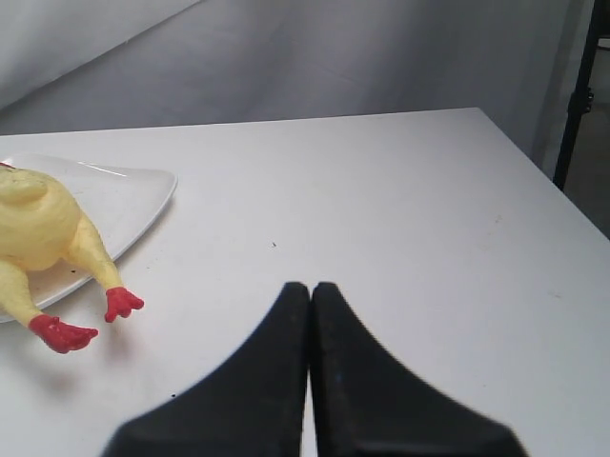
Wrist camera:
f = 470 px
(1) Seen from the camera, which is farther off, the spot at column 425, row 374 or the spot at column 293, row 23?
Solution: the spot at column 293, row 23
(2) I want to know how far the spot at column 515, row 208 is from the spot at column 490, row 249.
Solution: 8.0 centimeters
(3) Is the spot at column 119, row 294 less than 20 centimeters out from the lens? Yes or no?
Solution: no
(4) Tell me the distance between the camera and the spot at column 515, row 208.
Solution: 47.6 centimeters
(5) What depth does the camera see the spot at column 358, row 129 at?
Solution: 64.8 centimeters
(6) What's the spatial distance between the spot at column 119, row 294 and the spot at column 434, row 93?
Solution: 68.2 centimeters
